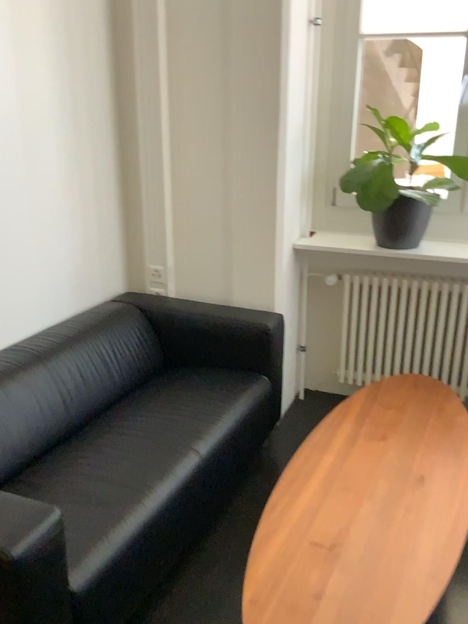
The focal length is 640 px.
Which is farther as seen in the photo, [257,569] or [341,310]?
[341,310]

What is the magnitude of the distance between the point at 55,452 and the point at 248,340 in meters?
0.99

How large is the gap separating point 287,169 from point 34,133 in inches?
42.8

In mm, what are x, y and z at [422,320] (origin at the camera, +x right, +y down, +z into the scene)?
(928, 39, 3145)

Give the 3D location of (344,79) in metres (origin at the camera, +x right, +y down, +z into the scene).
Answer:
(0.55, -1.15, 3.20)

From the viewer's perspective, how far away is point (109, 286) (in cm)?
318

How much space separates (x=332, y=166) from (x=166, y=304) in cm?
115

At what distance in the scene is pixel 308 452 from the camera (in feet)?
7.23

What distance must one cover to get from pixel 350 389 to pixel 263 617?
206 cm

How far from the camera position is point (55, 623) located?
154cm

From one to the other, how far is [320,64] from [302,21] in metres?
0.30

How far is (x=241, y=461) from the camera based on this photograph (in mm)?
2717

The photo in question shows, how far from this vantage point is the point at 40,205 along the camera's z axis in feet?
8.65

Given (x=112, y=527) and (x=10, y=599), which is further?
(x=112, y=527)

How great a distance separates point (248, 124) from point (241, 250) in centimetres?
56

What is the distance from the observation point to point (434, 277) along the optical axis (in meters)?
3.05

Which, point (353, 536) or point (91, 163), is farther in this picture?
point (91, 163)

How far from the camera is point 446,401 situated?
2.57 m

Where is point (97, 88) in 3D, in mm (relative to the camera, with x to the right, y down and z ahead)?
(-614, -1007, 2905)

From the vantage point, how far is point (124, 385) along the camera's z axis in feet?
9.07

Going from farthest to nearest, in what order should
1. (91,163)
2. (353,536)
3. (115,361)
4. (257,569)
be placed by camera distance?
(91,163) → (115,361) → (353,536) → (257,569)

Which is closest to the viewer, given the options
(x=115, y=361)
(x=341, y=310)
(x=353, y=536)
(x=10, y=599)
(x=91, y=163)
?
(x=10, y=599)

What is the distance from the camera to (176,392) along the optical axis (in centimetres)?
260
